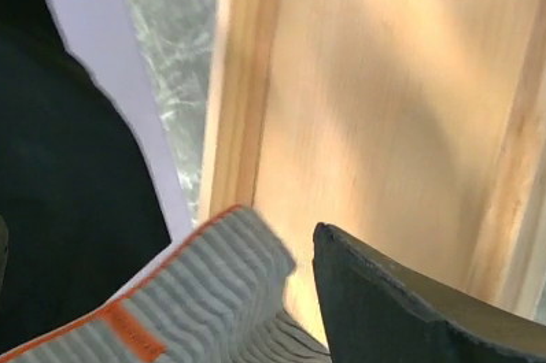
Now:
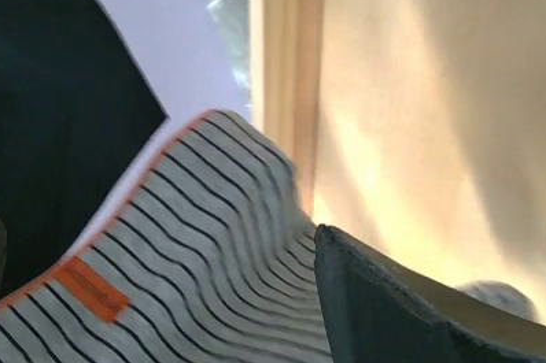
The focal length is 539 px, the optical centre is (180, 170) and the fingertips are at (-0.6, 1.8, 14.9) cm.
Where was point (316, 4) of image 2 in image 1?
[258, 121]
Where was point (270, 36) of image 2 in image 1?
[222, 145]
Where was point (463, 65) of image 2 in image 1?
[369, 172]
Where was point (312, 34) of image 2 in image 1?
[253, 144]
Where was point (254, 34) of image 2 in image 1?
[208, 143]
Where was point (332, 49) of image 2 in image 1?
[269, 157]
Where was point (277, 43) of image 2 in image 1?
[227, 150]
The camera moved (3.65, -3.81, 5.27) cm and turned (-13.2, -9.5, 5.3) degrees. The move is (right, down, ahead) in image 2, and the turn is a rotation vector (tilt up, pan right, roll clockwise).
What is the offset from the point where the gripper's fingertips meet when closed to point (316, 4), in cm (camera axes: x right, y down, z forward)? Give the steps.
In image 1: (258, 121)
Lens distortion: small
With the camera's turn undone = (258, 121) rotated by (13.2, 9.5, -5.3) degrees = (348, -26)
Parallax in x = 348 − 316 = 32 px
Pixels from centre = 348 − 180 = 168 px
Depth = (focal length × move right − pixels from centre × move ahead) ÷ parallax = (539 × 3.65 − 168 × 5.27) ÷ 32 = (1967.35 − 885.36) ÷ 32 = 1081.99 ÷ 32 = 33.8 cm
Right of the camera = (x − centre x) × depth ÷ focal length = (316 − 180) × 33.8 ÷ 539 = 8.5 cm
Down from the camera = (y − centre y) × depth ÷ focal length = (4 − 170) × 33.8 ÷ 539 = -10.4 cm
From the fingertips = (right, down, depth) − fingertips = (8.5, -10.4, 33.8) − (-0.6, 1.8, 14.9) = (9.1, -12.2, 18.9) cm
Would the fingertips close on that exact spot? no
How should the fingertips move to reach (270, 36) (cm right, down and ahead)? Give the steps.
In image 1: (222, 145)
Lens distortion: small
With the camera's turn undone = (222, 145) rotated by (13.2, 9.5, -5.3) degrees = (309, 6)
Parallax in x = 309 − 270 = 39 px
Pixels from centre = 309 − 180 = 129 px
Depth = (focal length × move right − pixels from centre × move ahead) ÷ parallax = (539 × 3.65 − 129 × 5.27) ÷ 39 = (1967.35 − 679.83) ÷ 39 = 1287.52 ÷ 39 = 33.0 cm
Right of the camera = (x − centre x) × depth ÷ focal length = (270 − 180) × 33.0 ÷ 539 = 5.5 cm
Down from the camera = (y − centre y) × depth ÷ focal length = (36 − 170) × 33.0 ÷ 539 = -8.2 cm
From the fingertips = (right, down, depth) − fingertips = (5.5, -8.2, 33.0) − (-0.6, 1.8, 14.9) = (6.1, -10.0, 18.1) cm
Would the fingertips close on that exact spot? no
